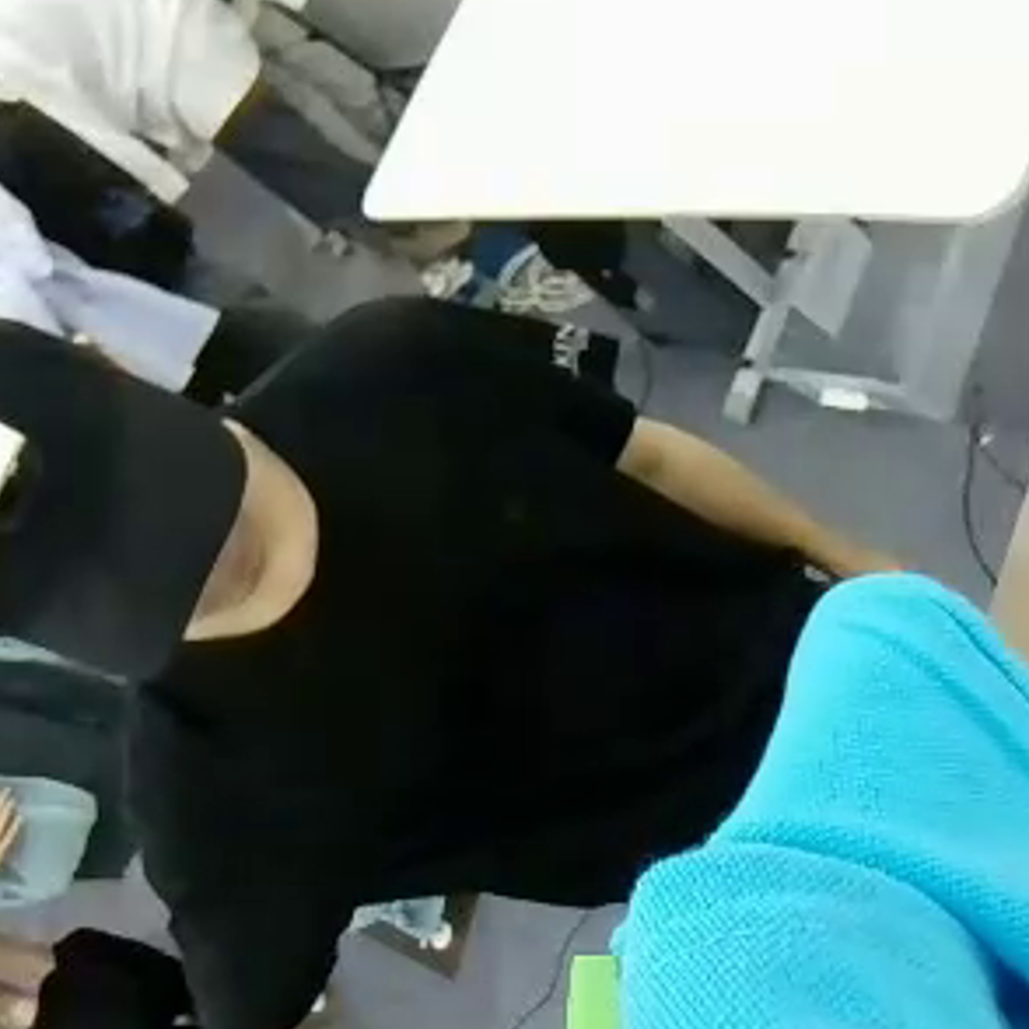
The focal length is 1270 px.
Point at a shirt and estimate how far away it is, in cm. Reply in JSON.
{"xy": [516, 691], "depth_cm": 88.4}
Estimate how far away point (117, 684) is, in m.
2.054
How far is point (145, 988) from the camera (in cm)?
289.4
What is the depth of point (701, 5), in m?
1.453
